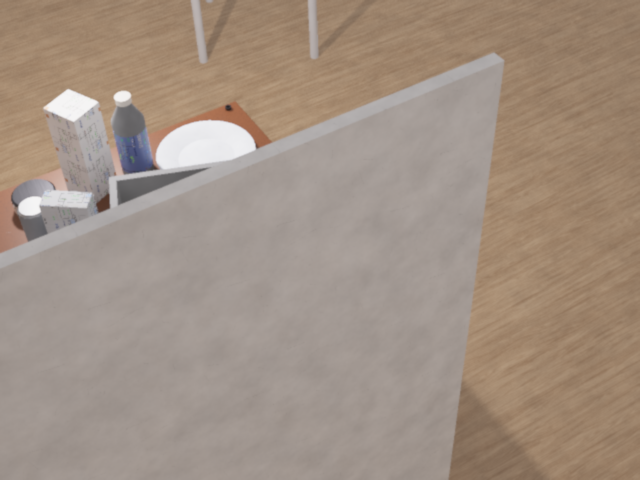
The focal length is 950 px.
Quick one: depth of the plate @ x=203, y=144? Answer: 194 centimetres
What depth does the camera see the bottle @ x=131, y=136 at? Answer: 180 centimetres
How far from the camera would you say the spot at x=476, y=12 is? Answer: 343 centimetres
Depth reading at the spot at x=44, y=185? Answer: 182 centimetres
Between the spot at x=622, y=212 and the box @ x=81, y=143, which is nearer the lens? Answer: The box @ x=81, y=143
Between the spot at x=387, y=69 and the spot at x=132, y=121, which is at greater depth? Answer: The spot at x=387, y=69
What's the depth of the spot at x=84, y=147 in this frame? Answer: 174 centimetres
camera to the spot at x=107, y=163 distance pls Answer: 182 centimetres
